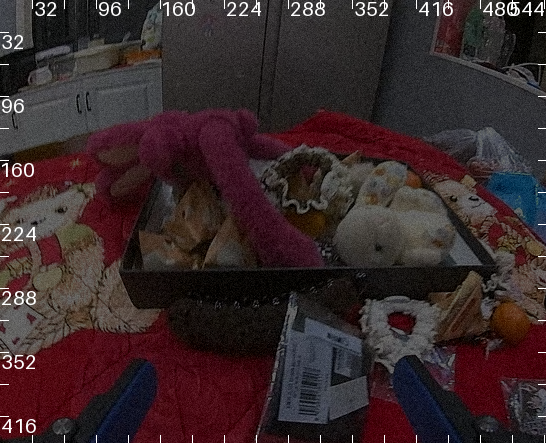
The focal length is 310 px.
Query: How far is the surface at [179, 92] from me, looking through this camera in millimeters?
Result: Somewhere near 1112 millimetres.
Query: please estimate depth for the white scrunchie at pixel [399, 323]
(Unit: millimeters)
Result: About 213 millimetres.
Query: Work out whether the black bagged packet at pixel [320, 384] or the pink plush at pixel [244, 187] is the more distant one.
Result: The pink plush sits farther back.
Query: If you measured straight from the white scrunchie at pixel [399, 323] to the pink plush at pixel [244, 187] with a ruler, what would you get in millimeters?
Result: It's about 152 millimetres.
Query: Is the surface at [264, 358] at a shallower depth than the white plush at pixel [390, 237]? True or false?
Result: True
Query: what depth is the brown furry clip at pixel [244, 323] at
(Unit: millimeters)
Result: That's 177 millimetres.
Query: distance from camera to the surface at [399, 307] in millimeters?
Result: Depth: 217 millimetres.
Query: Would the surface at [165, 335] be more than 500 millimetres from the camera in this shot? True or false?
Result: False
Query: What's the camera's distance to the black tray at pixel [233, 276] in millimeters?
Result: Estimated at 195 millimetres.
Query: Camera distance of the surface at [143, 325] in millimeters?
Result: I'd say 197 millimetres.
